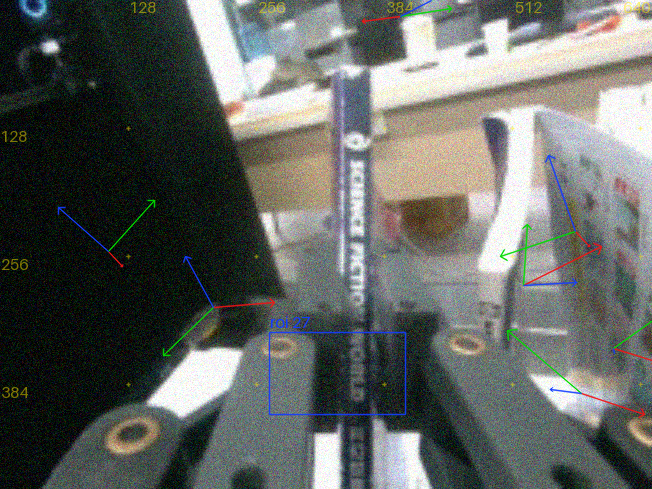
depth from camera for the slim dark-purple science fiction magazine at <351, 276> 0.09 m
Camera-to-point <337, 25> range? 4.28 m
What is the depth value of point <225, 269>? 1.65 m
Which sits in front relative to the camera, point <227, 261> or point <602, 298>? point <602, 298>
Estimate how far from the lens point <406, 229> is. 2.10 m
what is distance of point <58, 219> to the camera 1.22 m
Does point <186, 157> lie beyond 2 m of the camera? no
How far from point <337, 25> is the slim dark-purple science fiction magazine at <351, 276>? 4.70 m
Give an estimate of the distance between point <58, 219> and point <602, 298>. 1.34 m
